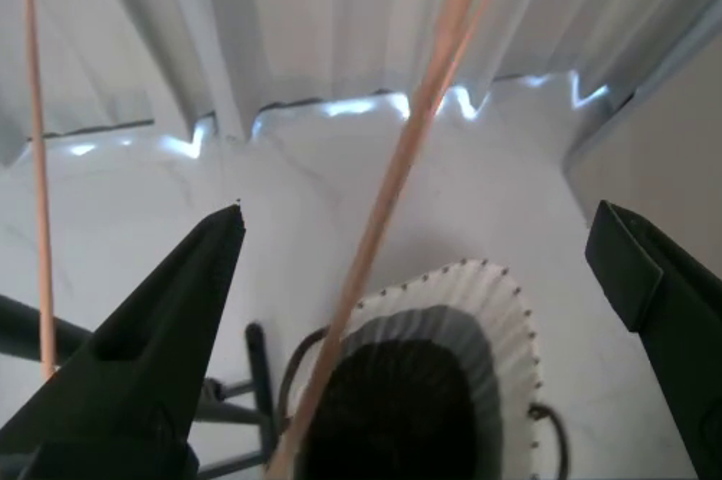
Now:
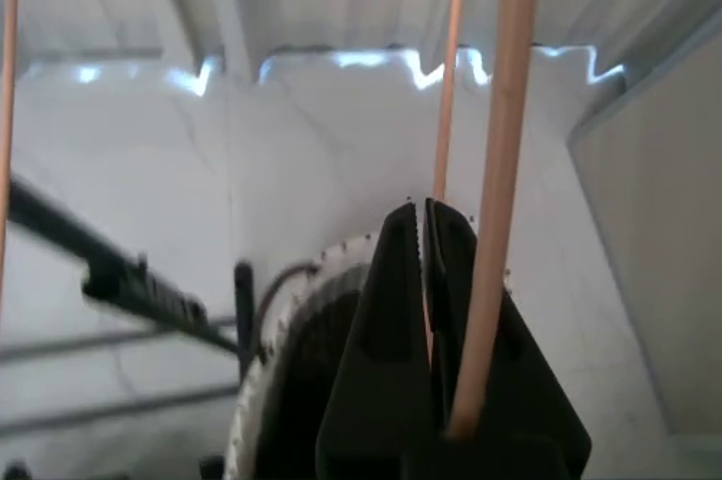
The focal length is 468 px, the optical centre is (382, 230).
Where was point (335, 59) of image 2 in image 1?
[325, 110]
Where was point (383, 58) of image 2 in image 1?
[371, 104]
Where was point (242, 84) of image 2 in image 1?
[235, 143]
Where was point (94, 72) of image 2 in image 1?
[88, 148]
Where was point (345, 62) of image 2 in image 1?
[335, 112]
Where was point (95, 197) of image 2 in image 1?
[98, 273]
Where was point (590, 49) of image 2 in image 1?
[572, 74]
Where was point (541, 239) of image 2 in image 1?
[549, 266]
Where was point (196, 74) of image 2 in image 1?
[189, 138]
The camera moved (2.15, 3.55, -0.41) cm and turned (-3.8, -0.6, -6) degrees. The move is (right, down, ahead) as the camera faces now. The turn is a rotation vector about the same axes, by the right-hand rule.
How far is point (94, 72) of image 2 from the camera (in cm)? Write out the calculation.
Same point in image 1: (88, 148)
Lens distortion: small
Corrected for the turn = (88, 148) rotated by (3.8, 0.6, 6) degrees = (102, 86)
Parallax in y = 86 - 72 = 14 px
Pixels from centre = 86 - 230 = -144 px
Depth = (focal length * move down - pixels from centre * move ahead) / parallax = (468 * 3.55 - (-144) * (-0.41)) / 14 = (1661.4 - 59.04) / 14 = 1602.36 / 14 = 114.5 cm
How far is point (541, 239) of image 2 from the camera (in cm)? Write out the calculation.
Same point in image 1: (549, 266)
Lens distortion: small
Corrected for the turn = (549, 266) rotated by (3.8, 0.6, 6) degrees = (551, 253)
Parallax in y = 253 - 239 = 14 px
Pixels from centre = 253 - 230 = 23 px
Depth = (focal length * move down - pixels from centre * move ahead) / parallax = (468 * 3.55 - 23 * (-0.41)) / 14 = (1661.4 - (-9.43)) / 14 = 1670.83 / 14 = 119.3 cm
